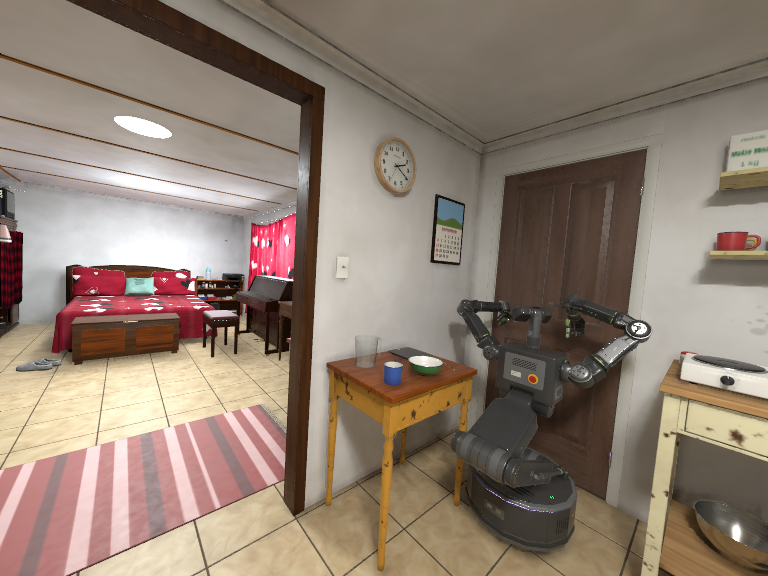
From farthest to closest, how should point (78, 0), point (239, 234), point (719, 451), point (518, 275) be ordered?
point (239, 234)
point (518, 275)
point (719, 451)
point (78, 0)

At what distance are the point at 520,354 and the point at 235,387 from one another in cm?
265.2

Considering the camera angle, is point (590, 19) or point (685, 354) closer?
point (590, 19)

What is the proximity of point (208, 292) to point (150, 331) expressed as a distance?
3001 millimetres

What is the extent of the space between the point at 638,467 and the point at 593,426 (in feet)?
0.825

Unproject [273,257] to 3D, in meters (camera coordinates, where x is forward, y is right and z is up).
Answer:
(5.126, -1.937, 0.535)

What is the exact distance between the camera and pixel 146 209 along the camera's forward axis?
219.72 inches

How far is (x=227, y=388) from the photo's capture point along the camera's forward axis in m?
2.850

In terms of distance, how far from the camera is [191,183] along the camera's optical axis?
13.057ft

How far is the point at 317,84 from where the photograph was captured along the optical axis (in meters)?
1.334

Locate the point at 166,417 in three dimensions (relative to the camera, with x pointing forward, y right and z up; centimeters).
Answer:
(227.4, -169.2, -100.7)

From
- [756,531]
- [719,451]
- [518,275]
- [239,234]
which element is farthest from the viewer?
[239,234]

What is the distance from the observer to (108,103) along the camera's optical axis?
1972 mm

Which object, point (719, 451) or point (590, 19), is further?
point (719, 451)

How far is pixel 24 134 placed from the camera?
261.5 centimetres

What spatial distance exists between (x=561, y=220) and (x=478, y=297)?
768mm

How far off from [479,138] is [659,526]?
7.413 ft

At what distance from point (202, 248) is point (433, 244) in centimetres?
602.3

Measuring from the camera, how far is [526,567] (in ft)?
4.183

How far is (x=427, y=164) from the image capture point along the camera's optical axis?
74.34 inches

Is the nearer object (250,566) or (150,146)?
(250,566)

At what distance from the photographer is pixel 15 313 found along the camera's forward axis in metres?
4.424

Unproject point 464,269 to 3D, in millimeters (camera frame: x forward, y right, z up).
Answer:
(2276, 627, 144)
